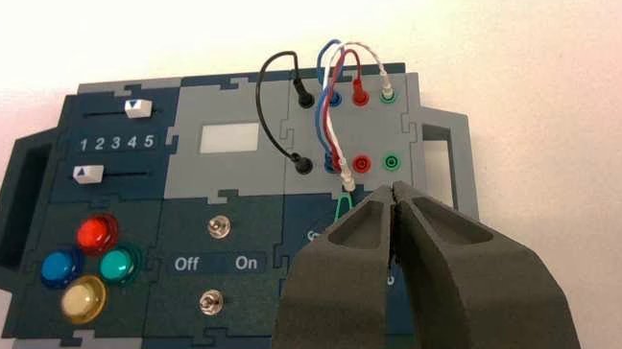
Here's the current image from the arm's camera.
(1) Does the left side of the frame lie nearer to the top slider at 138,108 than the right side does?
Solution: yes
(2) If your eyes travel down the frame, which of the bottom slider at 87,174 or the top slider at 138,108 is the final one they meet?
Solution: the bottom slider
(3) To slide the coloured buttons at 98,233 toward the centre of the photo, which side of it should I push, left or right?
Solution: left
